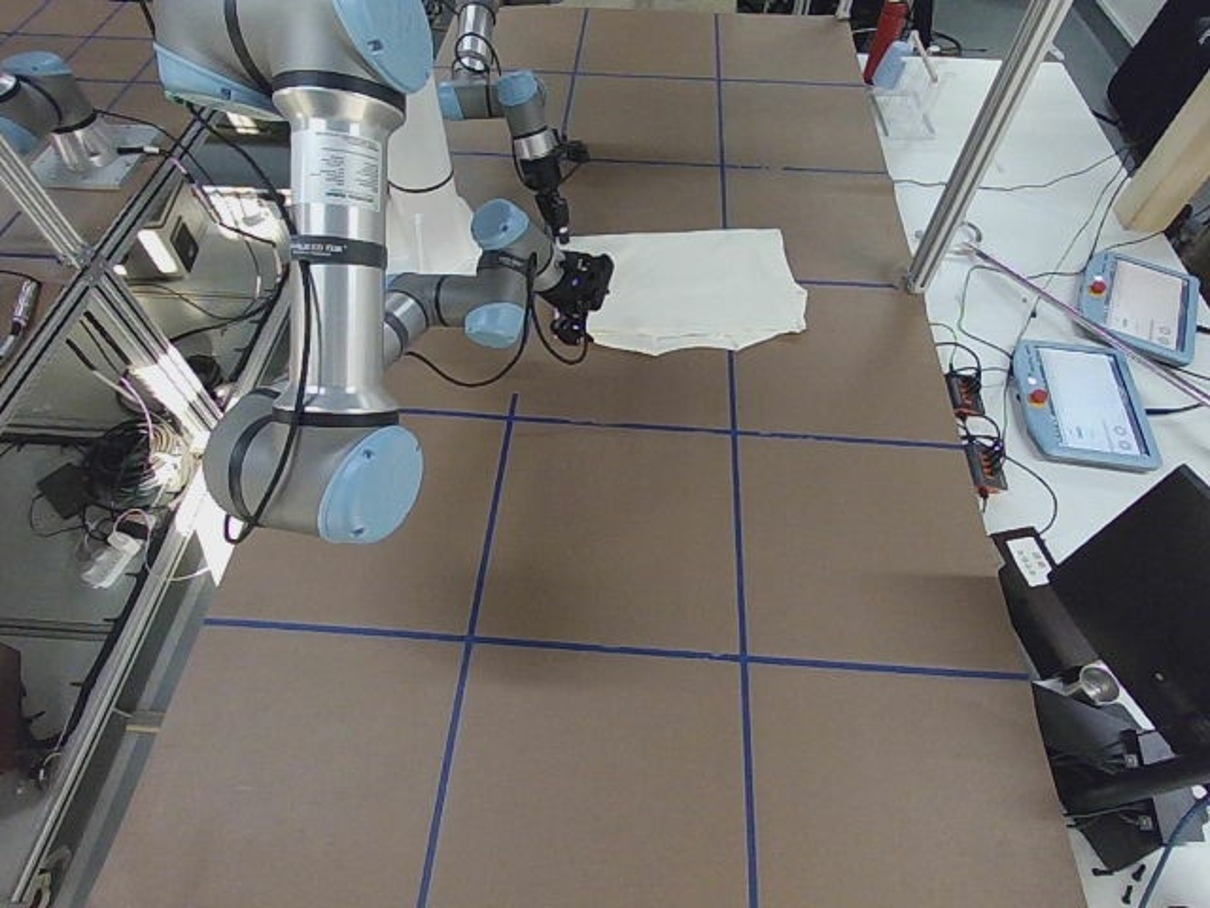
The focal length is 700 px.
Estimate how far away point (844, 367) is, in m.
1.32
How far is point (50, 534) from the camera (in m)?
1.92
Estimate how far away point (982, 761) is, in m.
0.93
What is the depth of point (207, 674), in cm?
98.8
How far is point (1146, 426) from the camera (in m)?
1.34
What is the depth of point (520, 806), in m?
0.89
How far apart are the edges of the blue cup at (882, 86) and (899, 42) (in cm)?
11.2
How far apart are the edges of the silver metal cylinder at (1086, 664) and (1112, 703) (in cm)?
6.6
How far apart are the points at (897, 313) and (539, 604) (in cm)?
92.0
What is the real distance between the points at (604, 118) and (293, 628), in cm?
143.3
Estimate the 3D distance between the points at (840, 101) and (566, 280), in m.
1.24
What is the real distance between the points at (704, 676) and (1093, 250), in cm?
144.8
